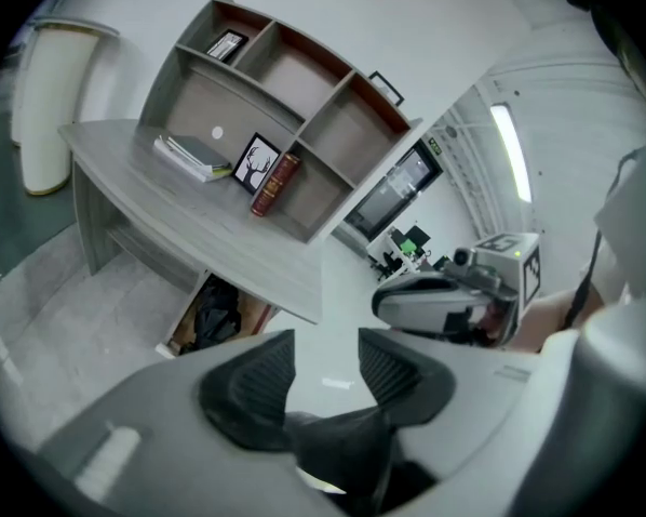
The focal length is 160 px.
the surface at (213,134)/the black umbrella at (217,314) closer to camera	The black umbrella at (217,314)
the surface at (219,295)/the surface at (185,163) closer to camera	The surface at (219,295)
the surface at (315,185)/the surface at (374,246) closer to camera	The surface at (315,185)
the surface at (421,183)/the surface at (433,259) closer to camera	The surface at (421,183)
